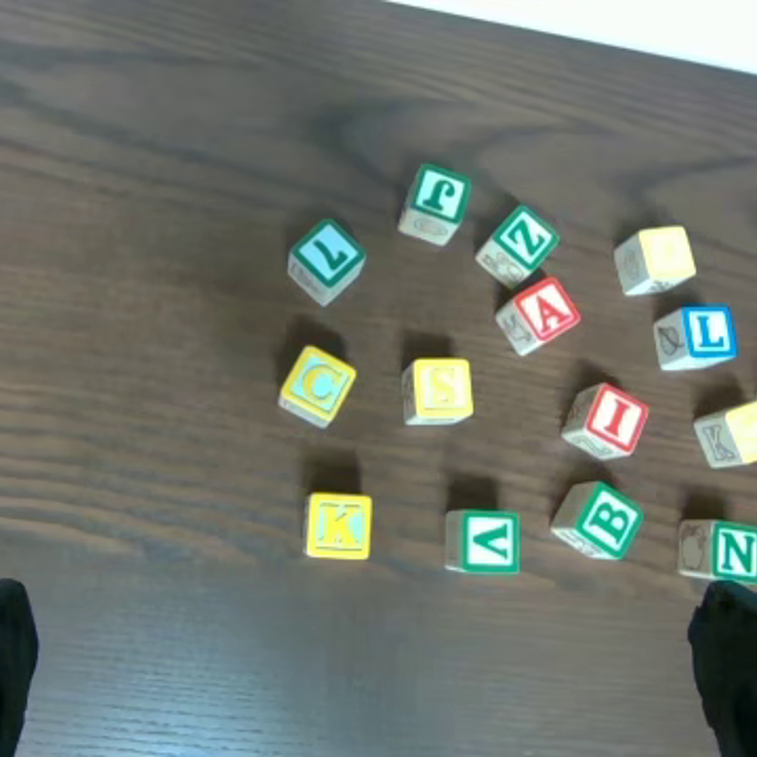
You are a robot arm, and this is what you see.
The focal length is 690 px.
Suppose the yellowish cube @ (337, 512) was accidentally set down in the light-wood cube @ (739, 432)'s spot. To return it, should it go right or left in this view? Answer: left
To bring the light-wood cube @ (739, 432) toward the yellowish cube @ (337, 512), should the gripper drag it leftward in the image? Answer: yes
